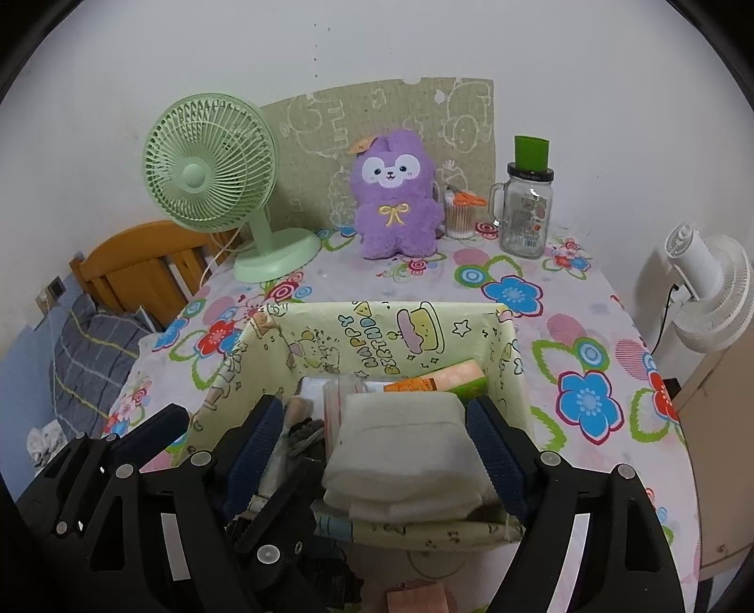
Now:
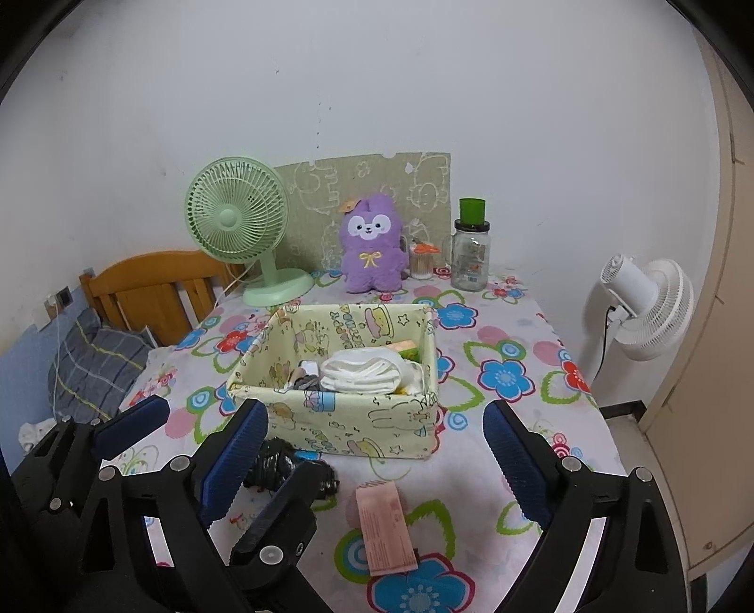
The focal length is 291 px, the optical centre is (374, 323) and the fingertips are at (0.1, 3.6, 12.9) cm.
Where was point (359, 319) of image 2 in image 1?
[387, 326]
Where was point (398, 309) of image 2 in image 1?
[453, 310]
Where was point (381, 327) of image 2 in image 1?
[425, 339]
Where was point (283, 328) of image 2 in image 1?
[267, 341]
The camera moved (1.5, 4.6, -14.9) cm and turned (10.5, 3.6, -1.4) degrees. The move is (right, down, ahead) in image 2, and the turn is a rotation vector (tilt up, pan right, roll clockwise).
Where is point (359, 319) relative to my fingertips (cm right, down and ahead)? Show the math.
Same point in image 1: (387, 326)
Lens distortion: small
Corrected for the turn = (387, 326) rotated by (-10.5, -3.6, 1.4) degrees = (368, 380)
Parallax in y = 380 − 319 = 61 px
Pixels from centre = 380 − 323 = 57 px
Depth = (focal length × move down − pixels from centre × move ahead) / parallax = (291 × 4.6 − 57 × (-14.9)) / 61 = (1338.6 − (-849.3)) / 61 = 2187.9 / 61 = 35.9 cm
Right of the camera = (x − centre x) × depth / focal length = (359 − 374) × 35.9 / 291 = -1.9 cm
Down from the camera = (y − centre y) × depth / focal length = (319 − 323) × 35.9 / 291 = -0.5 cm
From the fingertips = (right, down, depth) − fingertips = (-1.9, -0.5, 35.9) − (0.1, 3.6, 12.9) = (-2.0, -4.1, 23.0) cm
Between the fingers? no
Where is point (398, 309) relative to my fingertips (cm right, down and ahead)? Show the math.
Same point in image 1: (453, 310)
Lens distortion: small
Corrected for the turn = (453, 310) rotated by (-10.5, -3.6, 1.4) degrees = (434, 365)
Parallax in y = 365 − 309 = 56 px
Pixels from centre = 365 − 323 = 42 px
Depth = (focal length × move down − pixels from centre × move ahead) / parallax = (291 × 4.6 − 42 × (-14.9)) / 56 = (1338.6 − (-625.8)) / 56 = 1964.4 / 56 = 35.1 cm
Right of the camera = (x − centre x) × depth / focal length = (398 − 374) × 35.1 / 291 = 2.9 cm
Down from the camera = (y − centre y) × depth / focal length = (309 − 323) × 35.1 / 291 = -1.7 cm
From the fingertips = (right, down, depth) − fingertips = (2.9, -1.7, 35.1) − (0.1, 3.6, 12.9) = (2.8, -5.3, 22.2) cm
Between the fingers? no
